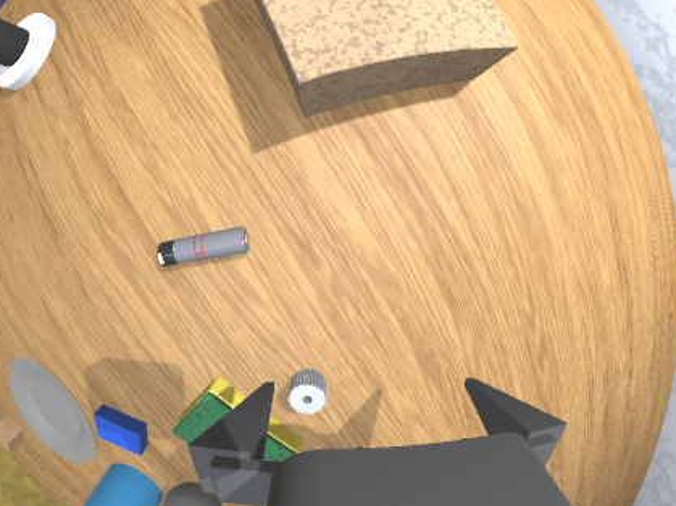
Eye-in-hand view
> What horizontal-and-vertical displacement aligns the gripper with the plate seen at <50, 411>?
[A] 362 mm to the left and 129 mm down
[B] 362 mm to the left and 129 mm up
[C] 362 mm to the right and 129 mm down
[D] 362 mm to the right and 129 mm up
A
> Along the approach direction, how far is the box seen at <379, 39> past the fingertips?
18 mm
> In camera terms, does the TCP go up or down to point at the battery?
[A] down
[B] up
B
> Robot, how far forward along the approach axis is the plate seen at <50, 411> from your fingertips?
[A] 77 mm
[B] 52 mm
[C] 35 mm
A
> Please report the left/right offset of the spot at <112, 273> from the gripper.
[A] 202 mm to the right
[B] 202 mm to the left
B
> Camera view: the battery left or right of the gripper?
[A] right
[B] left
B
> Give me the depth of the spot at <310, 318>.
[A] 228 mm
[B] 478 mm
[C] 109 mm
A
